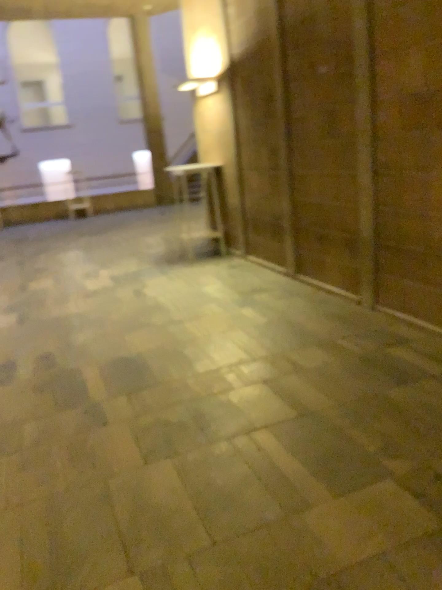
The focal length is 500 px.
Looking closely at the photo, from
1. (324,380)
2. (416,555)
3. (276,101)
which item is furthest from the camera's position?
(276,101)

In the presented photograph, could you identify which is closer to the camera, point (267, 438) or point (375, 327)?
point (267, 438)

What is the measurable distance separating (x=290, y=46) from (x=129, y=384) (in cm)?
323

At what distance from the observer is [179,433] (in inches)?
100.0

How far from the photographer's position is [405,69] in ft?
10.7

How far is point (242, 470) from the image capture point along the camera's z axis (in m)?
2.20

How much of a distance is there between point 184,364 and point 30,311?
2223mm

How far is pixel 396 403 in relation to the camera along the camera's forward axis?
2.59 metres

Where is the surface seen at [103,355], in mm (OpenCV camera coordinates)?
(-854, 487, 3674)

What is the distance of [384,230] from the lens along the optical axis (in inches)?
143

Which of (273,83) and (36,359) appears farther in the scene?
(273,83)

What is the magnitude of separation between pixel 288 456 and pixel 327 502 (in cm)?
34

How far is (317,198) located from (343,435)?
249cm

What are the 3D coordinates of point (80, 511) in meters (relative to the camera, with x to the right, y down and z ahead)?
(-0.57, 0.91, 2.04)

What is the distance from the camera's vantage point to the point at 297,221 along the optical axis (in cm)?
466

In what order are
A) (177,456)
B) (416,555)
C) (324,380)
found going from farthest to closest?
(324,380), (177,456), (416,555)

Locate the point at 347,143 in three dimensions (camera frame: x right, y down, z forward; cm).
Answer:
(97, -111, 381)

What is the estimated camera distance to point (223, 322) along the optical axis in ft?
13.3

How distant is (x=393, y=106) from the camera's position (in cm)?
334

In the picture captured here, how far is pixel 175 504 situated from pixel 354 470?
30.1 inches

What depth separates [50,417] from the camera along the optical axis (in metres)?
2.87

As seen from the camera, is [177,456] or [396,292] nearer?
[177,456]

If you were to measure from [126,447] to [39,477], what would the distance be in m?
0.42
